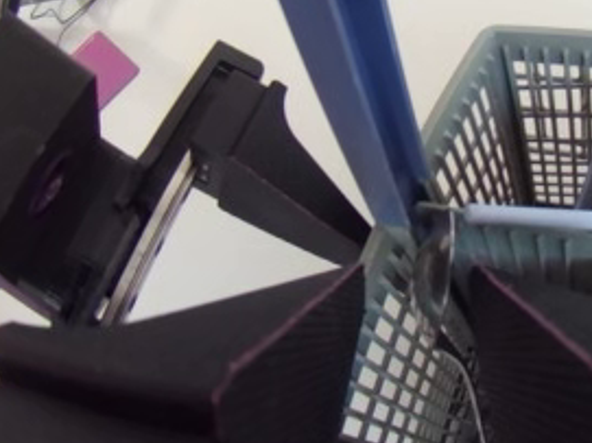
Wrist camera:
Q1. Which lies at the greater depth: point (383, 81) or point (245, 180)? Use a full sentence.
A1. Out of point (383, 81) and point (245, 180), the one further from the camera is point (245, 180).

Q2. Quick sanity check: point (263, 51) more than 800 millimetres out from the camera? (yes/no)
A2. no

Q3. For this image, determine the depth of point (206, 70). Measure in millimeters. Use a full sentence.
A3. The depth of point (206, 70) is 161 millimetres.

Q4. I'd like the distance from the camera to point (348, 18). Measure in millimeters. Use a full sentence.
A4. Seen from the camera, point (348, 18) lies at a depth of 81 millimetres.

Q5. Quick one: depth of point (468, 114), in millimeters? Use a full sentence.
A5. Along the camera's viewing axis, point (468, 114) is 151 millimetres out.

